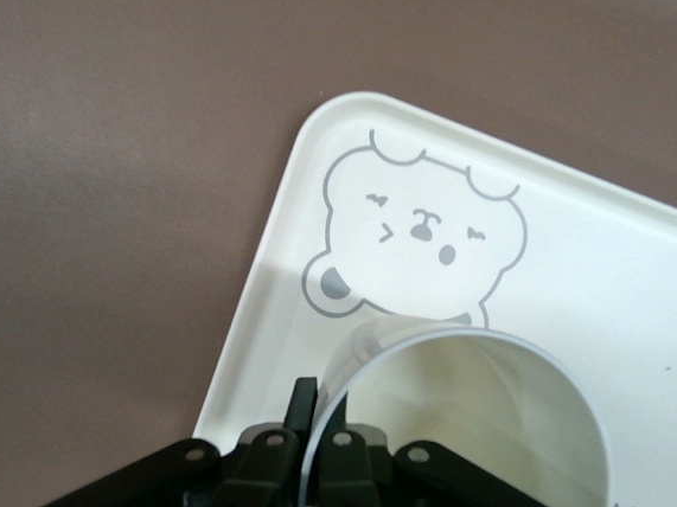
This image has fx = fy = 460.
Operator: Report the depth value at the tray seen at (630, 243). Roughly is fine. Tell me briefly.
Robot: The tray seen at (630, 243) sits about 228 mm away.
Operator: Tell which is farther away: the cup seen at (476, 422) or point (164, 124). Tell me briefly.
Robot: It would be point (164, 124).
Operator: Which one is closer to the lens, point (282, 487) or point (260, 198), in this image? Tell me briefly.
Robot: Looks like point (282, 487).
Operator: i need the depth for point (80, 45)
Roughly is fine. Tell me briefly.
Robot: 211 mm.
